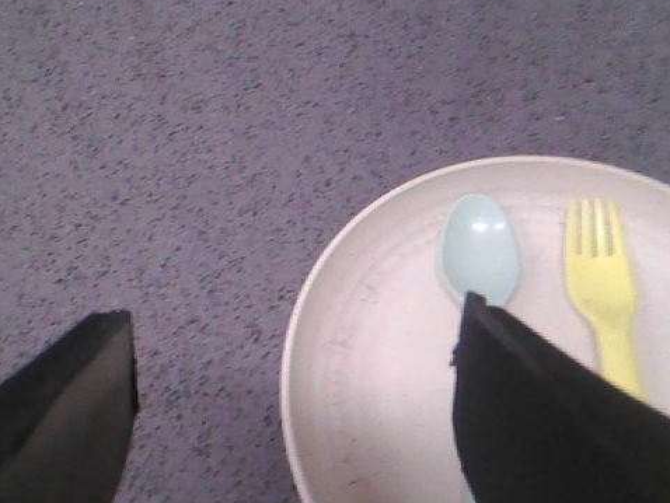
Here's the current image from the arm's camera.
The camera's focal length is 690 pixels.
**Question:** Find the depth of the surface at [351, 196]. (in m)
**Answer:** 0.327 metres

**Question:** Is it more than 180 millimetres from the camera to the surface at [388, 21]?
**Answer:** Yes

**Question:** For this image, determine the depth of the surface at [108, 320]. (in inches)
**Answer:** 4.2 inches

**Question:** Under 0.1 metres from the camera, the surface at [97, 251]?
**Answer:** No

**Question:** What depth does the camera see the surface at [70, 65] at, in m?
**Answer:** 0.377 metres

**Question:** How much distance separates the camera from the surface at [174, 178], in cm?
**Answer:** 33.6 centimetres

